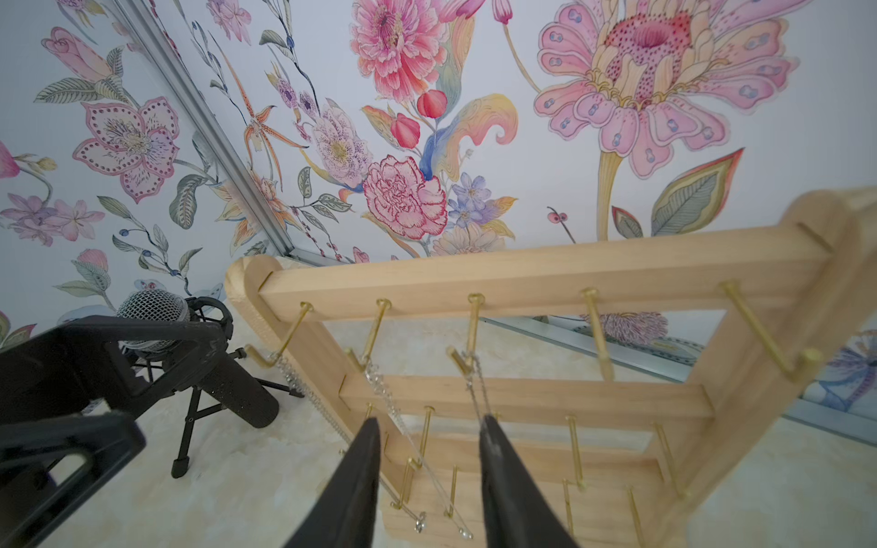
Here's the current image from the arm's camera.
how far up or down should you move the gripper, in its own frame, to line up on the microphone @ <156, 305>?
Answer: Down: 5.9 cm
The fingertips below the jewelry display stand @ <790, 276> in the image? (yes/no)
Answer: Yes
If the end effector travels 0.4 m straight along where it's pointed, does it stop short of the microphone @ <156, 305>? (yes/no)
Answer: No
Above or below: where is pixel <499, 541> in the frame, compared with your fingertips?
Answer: Below
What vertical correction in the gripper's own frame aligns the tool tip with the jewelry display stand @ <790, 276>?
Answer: Up: 4.3 cm
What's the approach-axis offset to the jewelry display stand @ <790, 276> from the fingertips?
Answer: Approx. 1.8 cm
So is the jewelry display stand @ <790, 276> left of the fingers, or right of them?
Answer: Right
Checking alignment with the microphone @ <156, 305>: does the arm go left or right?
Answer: Left
